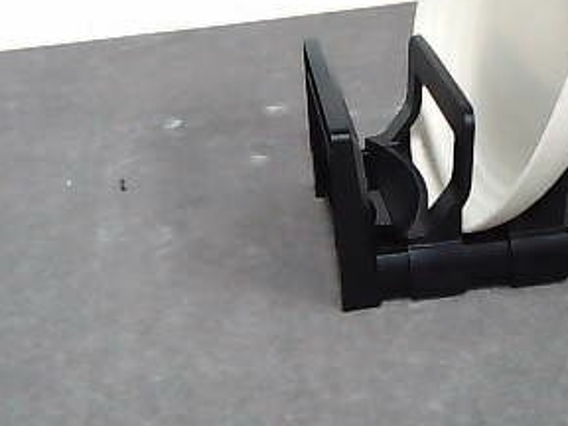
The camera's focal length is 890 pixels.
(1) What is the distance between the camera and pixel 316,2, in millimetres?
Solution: 760 mm
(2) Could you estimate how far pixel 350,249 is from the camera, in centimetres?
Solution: 36.2 cm
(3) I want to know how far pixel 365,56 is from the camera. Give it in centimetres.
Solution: 65.2 cm
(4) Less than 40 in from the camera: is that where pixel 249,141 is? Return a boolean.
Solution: true
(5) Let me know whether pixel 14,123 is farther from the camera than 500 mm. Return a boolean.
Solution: true
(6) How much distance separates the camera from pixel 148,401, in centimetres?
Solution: 33.3 cm
